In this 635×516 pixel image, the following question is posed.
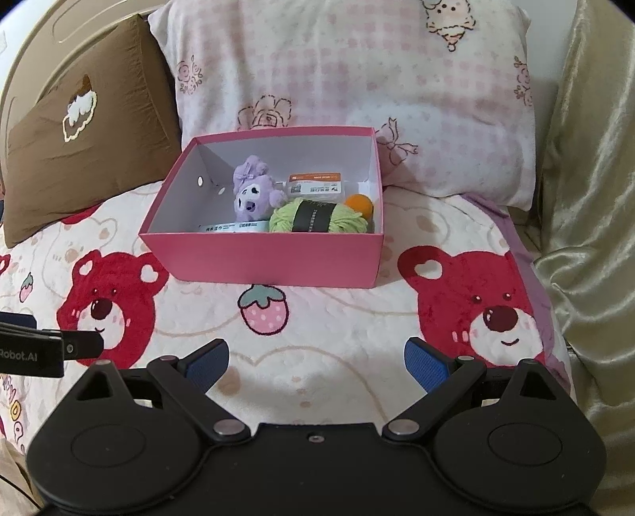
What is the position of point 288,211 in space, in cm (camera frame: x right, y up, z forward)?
(-3.2, 7.6, 34.5)

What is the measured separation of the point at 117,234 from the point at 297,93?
1.300ft

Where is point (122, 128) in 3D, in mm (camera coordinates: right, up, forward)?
(-366, 279, 419)

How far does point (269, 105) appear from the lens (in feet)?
1.355

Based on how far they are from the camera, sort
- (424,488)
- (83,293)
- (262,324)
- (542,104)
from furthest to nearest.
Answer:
(542,104), (83,293), (262,324), (424,488)

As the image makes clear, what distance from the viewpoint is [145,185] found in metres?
0.509

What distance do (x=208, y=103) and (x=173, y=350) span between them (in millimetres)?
393

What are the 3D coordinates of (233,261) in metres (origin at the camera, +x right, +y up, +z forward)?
(-0.094, 0.016, 0.333)

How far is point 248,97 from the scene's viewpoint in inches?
15.91

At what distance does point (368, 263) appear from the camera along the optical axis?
0.314 meters

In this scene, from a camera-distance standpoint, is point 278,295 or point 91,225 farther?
point 91,225

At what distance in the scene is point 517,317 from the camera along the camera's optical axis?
12.13 inches

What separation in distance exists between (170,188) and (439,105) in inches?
15.83

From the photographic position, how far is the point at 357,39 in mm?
319

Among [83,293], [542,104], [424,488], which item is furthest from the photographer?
[542,104]

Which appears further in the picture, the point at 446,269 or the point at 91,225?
the point at 91,225

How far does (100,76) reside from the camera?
13.91 inches

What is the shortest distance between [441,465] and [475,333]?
0.313 metres

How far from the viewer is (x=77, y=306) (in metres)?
0.373

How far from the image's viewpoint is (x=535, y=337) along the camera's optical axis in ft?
0.945

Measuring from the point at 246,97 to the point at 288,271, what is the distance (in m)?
0.300

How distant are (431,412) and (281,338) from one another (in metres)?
0.284

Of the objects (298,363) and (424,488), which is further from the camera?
(298,363)
